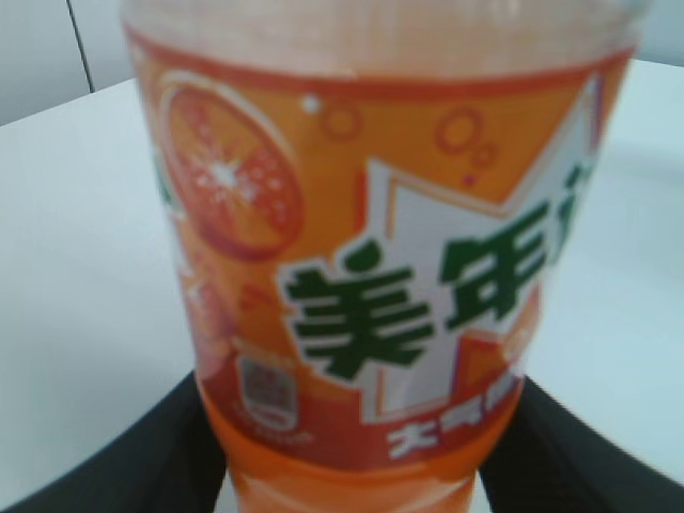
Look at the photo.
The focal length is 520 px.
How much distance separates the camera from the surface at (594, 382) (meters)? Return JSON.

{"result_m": 0.216}

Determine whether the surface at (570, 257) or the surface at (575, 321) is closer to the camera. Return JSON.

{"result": "surface at (575, 321)"}

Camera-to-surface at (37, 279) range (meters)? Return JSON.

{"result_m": 0.264}

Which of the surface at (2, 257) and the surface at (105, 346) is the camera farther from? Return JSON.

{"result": "surface at (2, 257)"}

